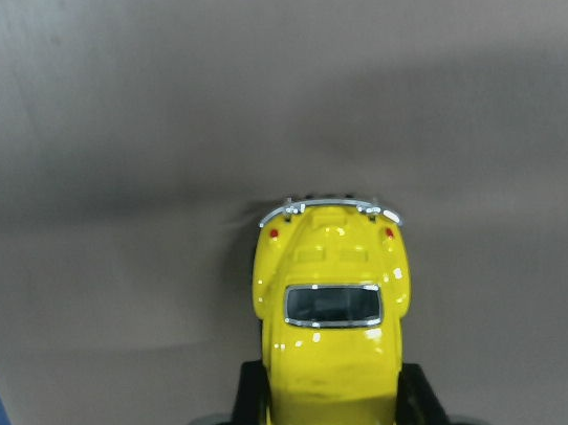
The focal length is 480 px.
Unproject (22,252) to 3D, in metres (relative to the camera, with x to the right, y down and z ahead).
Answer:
(-0.088, 0.014, 0.166)

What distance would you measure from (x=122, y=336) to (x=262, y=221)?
68 millimetres

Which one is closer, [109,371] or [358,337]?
[358,337]

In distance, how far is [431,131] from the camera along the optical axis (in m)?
0.149

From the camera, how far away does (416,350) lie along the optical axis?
175mm

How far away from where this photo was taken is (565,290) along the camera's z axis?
6.56 inches

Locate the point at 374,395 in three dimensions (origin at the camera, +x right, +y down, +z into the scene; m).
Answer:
(0.025, 0.050, 0.131)

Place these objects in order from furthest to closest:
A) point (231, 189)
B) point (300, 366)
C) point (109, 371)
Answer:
point (109, 371)
point (231, 189)
point (300, 366)

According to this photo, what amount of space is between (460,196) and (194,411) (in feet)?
0.407

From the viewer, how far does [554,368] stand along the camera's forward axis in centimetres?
17.7

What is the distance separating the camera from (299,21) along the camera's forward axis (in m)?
0.139

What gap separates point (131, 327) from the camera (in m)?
0.172

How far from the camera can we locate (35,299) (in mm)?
171

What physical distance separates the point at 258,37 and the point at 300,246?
0.062 metres

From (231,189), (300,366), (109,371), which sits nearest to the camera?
(300,366)

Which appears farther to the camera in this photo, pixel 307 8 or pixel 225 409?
pixel 225 409

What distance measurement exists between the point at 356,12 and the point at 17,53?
100mm

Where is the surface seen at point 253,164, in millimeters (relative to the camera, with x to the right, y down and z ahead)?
(-10, -15, 153)

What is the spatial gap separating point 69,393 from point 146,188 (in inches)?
3.40

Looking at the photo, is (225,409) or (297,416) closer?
(297,416)

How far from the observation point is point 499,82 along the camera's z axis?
0.474ft

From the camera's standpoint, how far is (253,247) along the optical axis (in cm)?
16.4

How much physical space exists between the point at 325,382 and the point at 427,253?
0.058m
